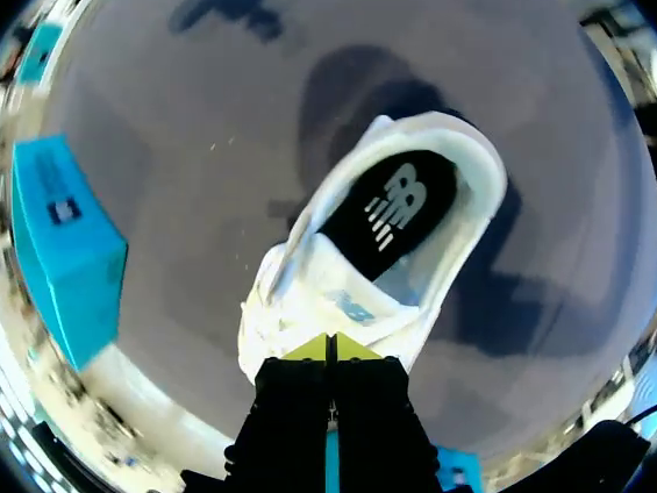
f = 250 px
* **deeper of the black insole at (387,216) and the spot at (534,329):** spot at (534,329)
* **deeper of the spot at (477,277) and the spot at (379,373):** spot at (477,277)
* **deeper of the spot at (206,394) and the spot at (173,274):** spot at (206,394)
